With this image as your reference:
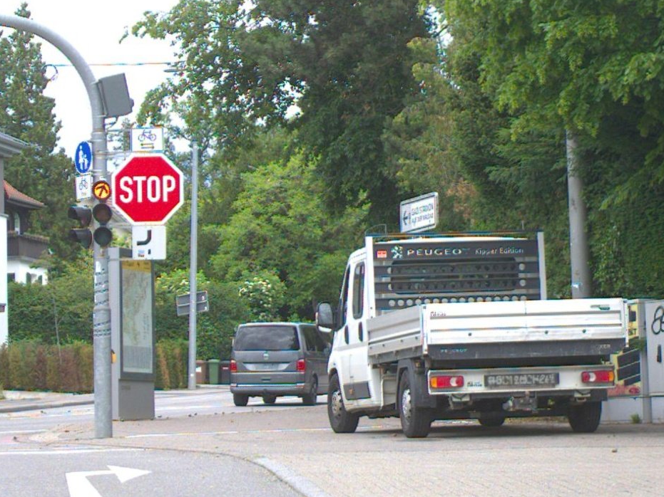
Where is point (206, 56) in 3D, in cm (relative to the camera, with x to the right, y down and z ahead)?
(-211, -320, 4107)

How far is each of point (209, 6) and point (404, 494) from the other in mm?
25841

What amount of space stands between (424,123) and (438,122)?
215 mm

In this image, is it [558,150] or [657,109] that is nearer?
[657,109]

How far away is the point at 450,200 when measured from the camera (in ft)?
116

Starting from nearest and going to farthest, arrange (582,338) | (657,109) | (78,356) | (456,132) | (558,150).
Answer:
(582,338), (657,109), (558,150), (456,132), (78,356)

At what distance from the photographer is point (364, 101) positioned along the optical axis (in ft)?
135

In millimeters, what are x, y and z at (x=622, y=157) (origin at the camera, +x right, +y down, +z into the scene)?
(3448, -1068, 29159)

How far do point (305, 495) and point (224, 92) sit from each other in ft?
85.6

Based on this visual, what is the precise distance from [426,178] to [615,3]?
1131cm

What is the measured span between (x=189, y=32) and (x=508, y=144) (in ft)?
38.0

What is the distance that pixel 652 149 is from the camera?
89.8ft

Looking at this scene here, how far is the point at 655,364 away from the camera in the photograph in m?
28.1

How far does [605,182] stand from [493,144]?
253 centimetres

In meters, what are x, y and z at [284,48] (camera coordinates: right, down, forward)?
(-0.76, -3.18, 38.97)

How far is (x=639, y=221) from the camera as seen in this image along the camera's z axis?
1125 inches

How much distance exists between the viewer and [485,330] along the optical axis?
79.5 feet

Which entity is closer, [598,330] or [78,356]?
[598,330]

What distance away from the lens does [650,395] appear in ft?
92.4

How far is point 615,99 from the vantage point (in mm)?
25476

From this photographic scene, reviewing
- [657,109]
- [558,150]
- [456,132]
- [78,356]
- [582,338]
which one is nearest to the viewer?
[582,338]

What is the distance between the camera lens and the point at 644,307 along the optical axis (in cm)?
2455

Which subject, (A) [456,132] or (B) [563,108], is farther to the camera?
(A) [456,132]
